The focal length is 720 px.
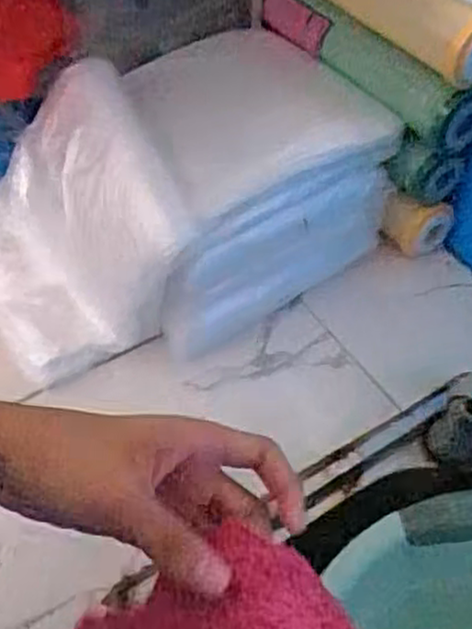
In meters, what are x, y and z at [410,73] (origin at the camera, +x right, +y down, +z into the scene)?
(0.166, -0.230, 0.663)

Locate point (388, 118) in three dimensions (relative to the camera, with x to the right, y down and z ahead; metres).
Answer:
(0.144, -0.184, 0.658)

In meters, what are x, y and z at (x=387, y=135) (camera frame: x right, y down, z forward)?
(0.142, -0.168, 0.659)

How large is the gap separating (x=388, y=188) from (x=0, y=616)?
50.0 centimetres

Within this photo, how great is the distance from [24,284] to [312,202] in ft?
0.932

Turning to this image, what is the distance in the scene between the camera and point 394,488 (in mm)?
639

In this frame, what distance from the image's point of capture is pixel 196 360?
2.242 ft

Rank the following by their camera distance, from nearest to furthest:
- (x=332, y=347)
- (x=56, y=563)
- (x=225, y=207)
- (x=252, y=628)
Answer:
(x=252, y=628), (x=56, y=563), (x=225, y=207), (x=332, y=347)

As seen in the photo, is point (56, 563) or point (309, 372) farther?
point (309, 372)

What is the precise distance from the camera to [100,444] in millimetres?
339

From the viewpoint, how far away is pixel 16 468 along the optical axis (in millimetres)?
339

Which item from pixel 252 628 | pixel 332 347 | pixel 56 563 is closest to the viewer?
pixel 252 628

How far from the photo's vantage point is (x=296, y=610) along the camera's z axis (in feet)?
1.051

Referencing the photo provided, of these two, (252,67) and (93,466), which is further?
(252,67)

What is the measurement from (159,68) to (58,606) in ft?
1.657

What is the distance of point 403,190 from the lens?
0.717 m

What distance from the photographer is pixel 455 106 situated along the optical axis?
634mm

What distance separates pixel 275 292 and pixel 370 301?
0.110 metres

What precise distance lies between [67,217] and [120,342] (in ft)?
0.411

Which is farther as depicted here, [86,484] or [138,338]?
[138,338]

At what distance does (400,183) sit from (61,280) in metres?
0.344

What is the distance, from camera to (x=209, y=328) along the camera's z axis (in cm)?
68.0

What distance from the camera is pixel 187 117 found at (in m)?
0.691
